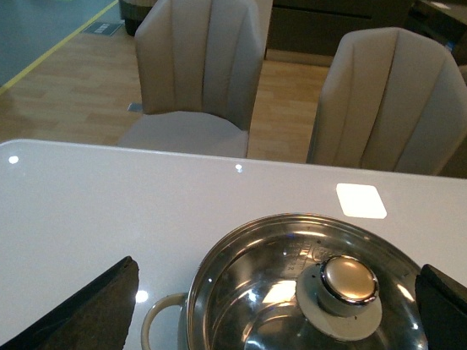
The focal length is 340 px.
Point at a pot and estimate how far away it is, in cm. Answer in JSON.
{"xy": [299, 306], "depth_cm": 25.8}
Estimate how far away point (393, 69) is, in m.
1.017
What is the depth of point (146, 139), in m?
1.251
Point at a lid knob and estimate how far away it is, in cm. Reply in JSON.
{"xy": [350, 287], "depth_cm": 24.4}
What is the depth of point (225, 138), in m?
1.310
